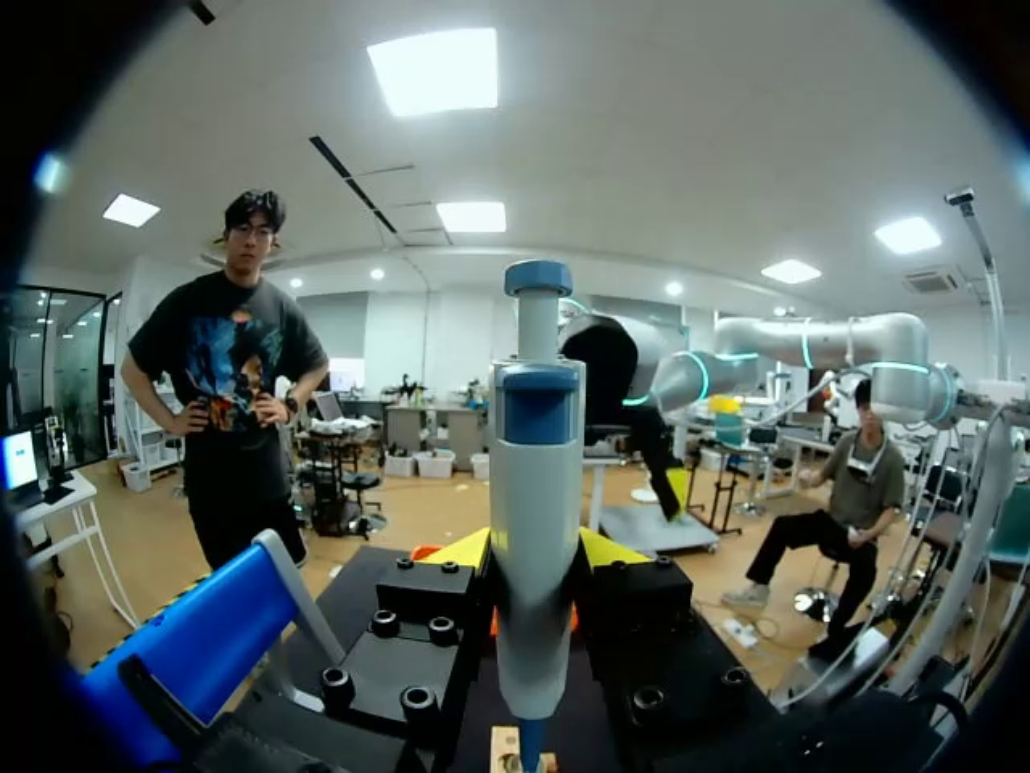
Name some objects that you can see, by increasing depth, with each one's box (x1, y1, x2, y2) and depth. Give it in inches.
1. white power strip: [723, 617, 758, 649]; 43.4 in
2. black office chair: [341, 472, 381, 515]; 87.8 in
3. white desk: [766, 432, 834, 498]; 97.9 in
4. white storage bin: [383, 454, 415, 477]; 139.3 in
5. white storage bin: [414, 449, 455, 478]; 141.6 in
6. white storage bin: [470, 453, 489, 480]; 147.8 in

